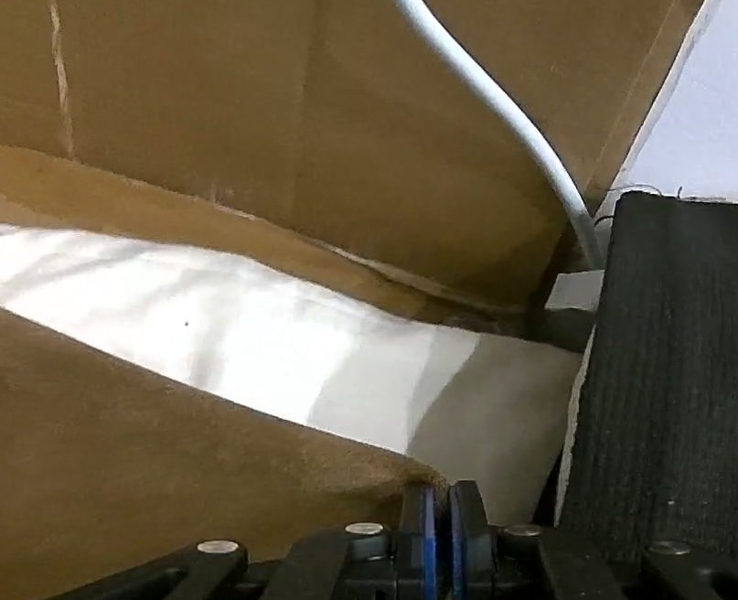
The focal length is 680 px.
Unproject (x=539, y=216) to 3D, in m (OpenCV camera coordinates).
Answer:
(0.060, -0.030, 0.236)

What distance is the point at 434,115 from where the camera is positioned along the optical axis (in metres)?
0.22

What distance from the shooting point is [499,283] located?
267 mm

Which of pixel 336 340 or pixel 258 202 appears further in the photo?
pixel 258 202

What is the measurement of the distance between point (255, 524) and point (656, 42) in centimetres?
17.4

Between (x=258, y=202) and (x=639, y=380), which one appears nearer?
(x=639, y=380)

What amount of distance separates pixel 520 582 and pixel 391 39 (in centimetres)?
17.0

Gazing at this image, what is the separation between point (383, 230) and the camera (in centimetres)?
27.0

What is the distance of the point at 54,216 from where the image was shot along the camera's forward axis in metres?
0.28

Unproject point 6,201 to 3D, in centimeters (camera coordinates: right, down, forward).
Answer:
(-16.7, -4.6, 28.0)

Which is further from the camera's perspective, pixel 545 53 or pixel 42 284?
pixel 42 284

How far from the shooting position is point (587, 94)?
0.20 m

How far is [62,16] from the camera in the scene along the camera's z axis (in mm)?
241

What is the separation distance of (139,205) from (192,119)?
0.05m

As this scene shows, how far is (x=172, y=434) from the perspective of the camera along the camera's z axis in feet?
0.62

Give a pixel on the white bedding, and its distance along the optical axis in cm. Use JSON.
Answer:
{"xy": [162, 304], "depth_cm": 22.3}

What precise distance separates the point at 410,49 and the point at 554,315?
0.11m

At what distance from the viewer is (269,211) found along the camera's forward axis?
28.6cm

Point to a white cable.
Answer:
(427, 20)
